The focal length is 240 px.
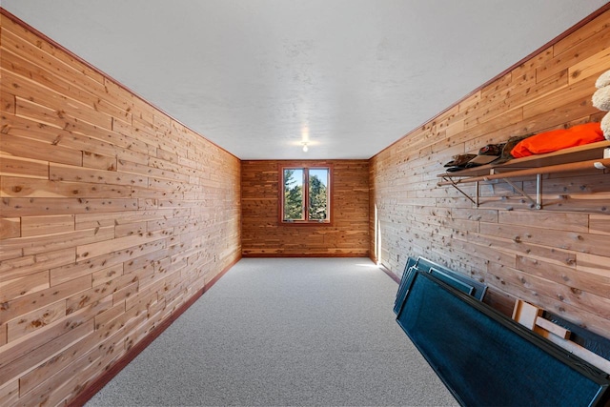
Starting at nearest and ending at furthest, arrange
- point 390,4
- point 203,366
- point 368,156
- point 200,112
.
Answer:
point 390,4 → point 203,366 → point 200,112 → point 368,156

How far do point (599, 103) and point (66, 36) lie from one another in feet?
9.29

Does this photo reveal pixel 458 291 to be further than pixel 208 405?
Yes

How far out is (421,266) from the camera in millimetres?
3141

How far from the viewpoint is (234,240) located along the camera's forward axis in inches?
217

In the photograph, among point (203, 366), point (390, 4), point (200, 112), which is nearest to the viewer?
point (390, 4)

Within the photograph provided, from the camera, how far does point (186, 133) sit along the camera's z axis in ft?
10.7

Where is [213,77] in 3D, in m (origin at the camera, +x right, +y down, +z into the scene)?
(-0.75, -1.02, 1.96)

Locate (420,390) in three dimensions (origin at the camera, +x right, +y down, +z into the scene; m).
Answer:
(0.86, 1.39, 1.79)

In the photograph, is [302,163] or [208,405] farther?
[302,163]

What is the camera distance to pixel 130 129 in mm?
2188

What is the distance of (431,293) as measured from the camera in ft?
7.89

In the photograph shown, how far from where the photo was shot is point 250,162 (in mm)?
6059

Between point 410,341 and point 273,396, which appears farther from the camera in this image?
point 410,341

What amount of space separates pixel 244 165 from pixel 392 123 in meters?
3.92

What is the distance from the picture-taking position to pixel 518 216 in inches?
69.2

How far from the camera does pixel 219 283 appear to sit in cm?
417

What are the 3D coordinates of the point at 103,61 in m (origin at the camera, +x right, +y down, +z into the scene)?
(-1.44, -1.02, 1.72)

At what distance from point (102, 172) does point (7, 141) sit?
616mm

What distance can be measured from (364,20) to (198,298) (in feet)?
12.3

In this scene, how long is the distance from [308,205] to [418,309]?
13.1 ft

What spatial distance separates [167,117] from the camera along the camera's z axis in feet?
9.21

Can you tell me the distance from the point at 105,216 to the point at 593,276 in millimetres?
3176
